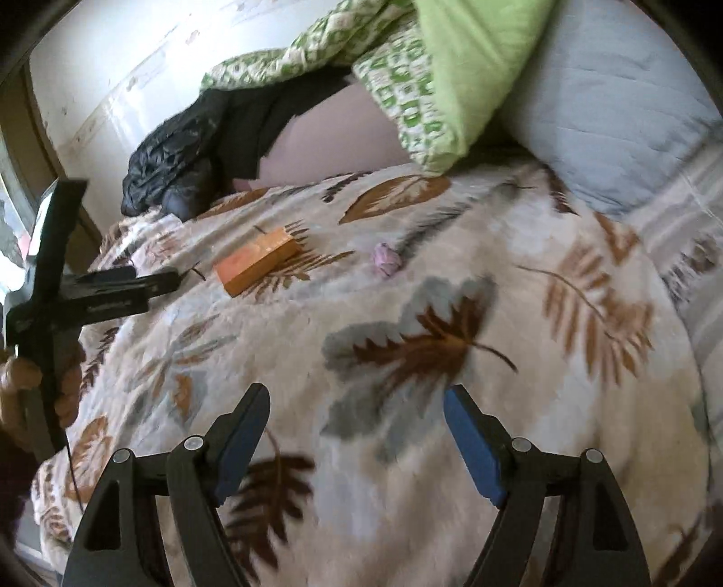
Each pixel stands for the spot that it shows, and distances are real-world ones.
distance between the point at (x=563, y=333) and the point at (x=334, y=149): 18.9 inches.
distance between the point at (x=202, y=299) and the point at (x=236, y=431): 10.9 inches.
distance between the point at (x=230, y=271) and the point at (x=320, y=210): 6.4 inches.
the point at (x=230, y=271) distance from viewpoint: 11.5 inches.
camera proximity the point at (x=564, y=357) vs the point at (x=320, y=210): The point at (x=564, y=357).
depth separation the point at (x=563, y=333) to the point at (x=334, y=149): 11.6 inches.
